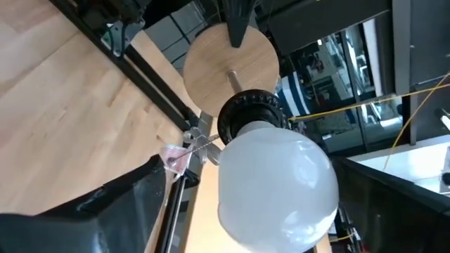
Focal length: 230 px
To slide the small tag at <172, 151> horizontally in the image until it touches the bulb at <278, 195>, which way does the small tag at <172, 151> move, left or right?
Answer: right
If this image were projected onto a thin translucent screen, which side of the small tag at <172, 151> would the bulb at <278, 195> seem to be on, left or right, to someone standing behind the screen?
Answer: left
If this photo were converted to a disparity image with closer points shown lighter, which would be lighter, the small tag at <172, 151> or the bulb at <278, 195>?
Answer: the bulb
